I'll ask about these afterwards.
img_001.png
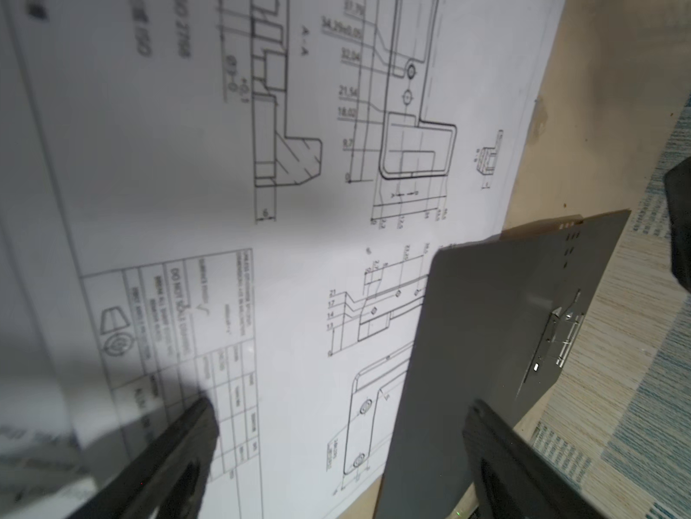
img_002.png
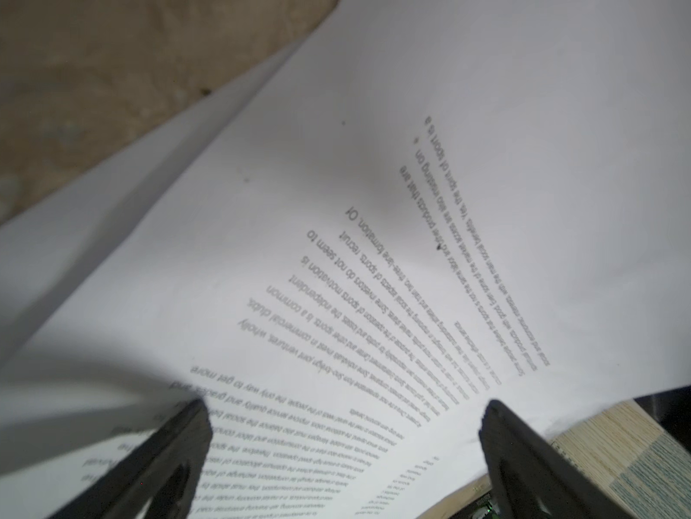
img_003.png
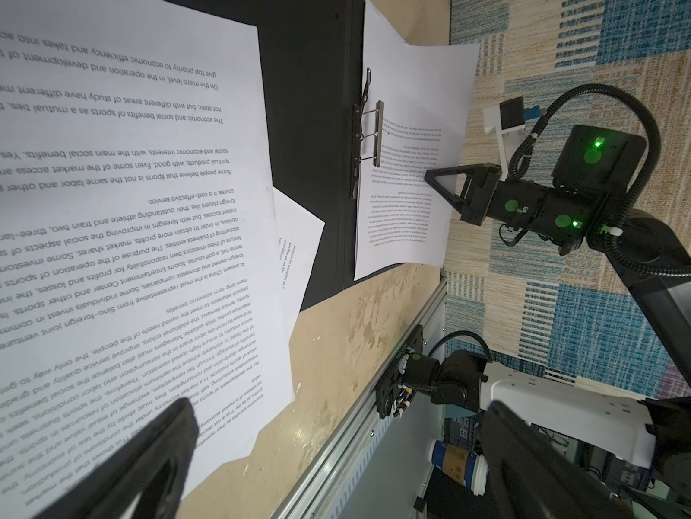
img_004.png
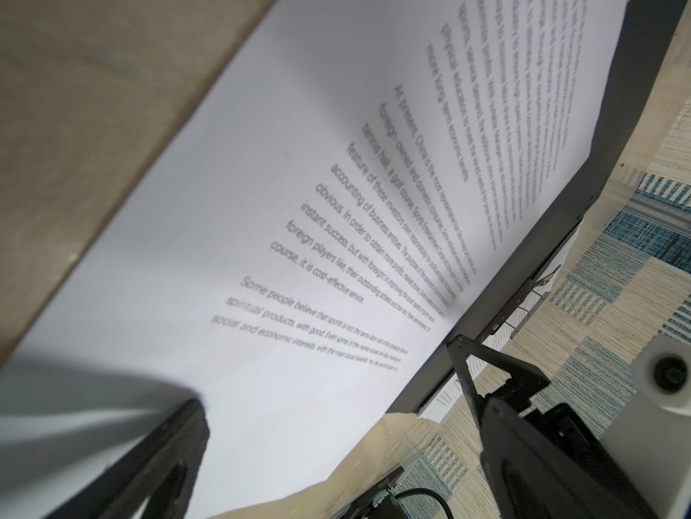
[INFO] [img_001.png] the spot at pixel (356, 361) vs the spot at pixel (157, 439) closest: The spot at pixel (157, 439)
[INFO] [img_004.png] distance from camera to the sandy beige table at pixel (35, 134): 37 mm
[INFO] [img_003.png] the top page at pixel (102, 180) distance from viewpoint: 151 mm
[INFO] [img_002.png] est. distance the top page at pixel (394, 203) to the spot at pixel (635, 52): 86 mm
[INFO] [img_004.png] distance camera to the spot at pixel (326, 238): 83 mm
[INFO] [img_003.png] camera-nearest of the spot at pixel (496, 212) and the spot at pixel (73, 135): The spot at pixel (73, 135)
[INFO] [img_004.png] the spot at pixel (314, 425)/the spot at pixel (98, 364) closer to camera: The spot at pixel (98, 364)
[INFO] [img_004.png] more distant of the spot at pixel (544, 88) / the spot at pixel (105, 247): The spot at pixel (544, 88)
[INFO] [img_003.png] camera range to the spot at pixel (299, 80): 252 mm
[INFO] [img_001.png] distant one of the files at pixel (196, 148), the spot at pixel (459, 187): The spot at pixel (459, 187)
